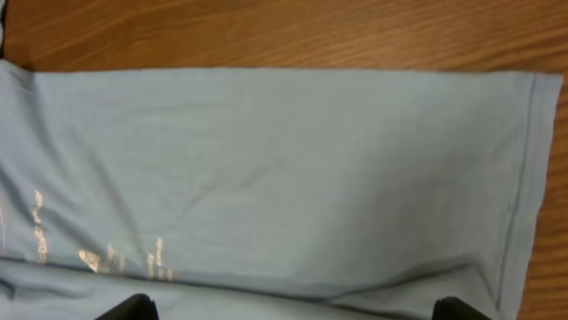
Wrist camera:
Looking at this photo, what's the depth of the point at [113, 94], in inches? 12.7 inches
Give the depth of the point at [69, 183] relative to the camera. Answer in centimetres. 33.5 centimetres
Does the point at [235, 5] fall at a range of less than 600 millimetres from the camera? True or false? true
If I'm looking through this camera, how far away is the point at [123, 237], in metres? 0.324 metres
